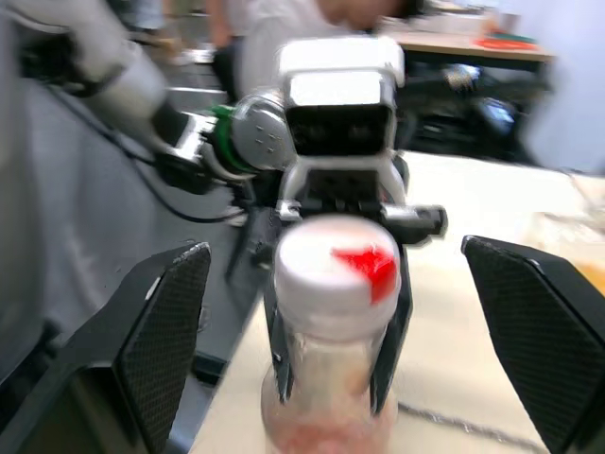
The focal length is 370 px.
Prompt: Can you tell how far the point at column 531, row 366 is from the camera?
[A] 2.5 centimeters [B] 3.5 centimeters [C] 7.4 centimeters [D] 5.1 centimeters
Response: C

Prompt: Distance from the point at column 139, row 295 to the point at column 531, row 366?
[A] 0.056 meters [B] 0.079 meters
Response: B

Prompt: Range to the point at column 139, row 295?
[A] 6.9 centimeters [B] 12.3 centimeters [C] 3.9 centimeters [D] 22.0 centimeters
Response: A

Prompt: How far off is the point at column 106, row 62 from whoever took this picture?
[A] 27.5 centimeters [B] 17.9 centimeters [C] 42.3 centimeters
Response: A

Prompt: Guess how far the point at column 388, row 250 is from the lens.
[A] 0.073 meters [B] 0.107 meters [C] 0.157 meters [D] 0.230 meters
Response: B

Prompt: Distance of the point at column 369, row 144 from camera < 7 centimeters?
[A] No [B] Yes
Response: A

